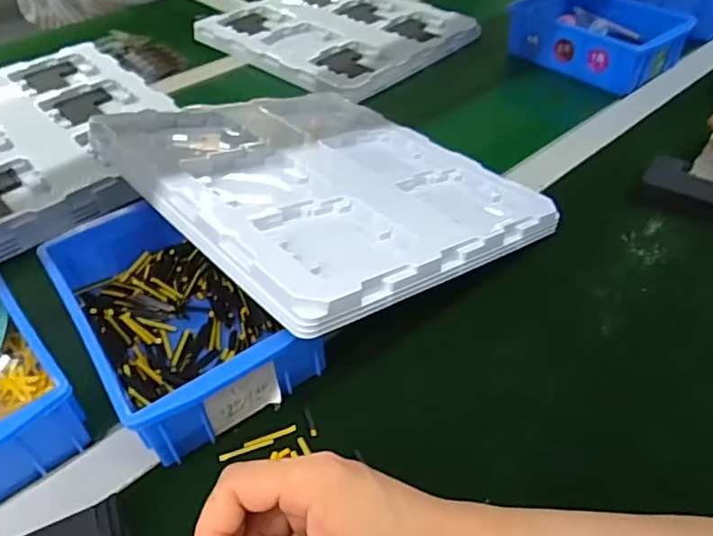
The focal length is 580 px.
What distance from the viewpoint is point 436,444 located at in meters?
0.358

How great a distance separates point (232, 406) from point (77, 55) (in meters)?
0.615

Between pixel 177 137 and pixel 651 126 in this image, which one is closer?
pixel 177 137

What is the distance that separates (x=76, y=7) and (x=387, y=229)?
93.6 centimetres

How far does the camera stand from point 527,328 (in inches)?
17.10

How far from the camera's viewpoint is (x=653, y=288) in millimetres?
463

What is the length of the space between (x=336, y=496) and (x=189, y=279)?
10.86 inches

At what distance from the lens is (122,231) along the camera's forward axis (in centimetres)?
47.0

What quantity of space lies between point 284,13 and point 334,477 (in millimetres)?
829

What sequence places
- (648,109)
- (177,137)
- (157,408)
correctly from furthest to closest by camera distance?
(648,109) → (177,137) → (157,408)

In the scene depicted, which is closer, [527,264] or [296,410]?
[296,410]

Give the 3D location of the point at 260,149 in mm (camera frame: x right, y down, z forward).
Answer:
(-86, -106, 517)

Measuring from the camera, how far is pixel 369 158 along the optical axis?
1.740ft

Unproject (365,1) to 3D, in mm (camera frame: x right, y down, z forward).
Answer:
(16, -441, 947)

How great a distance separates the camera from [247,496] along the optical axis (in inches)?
9.82

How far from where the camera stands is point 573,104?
80.2 centimetres

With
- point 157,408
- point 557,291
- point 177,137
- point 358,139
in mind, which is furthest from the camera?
point 358,139

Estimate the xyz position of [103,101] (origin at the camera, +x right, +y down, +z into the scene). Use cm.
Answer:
(-30.2, -19.9, 69.5)

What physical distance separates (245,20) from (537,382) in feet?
2.433

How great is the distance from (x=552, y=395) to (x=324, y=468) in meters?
0.197

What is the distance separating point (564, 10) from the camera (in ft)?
2.811

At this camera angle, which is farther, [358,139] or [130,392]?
[358,139]

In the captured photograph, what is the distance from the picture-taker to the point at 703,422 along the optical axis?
14.23 inches
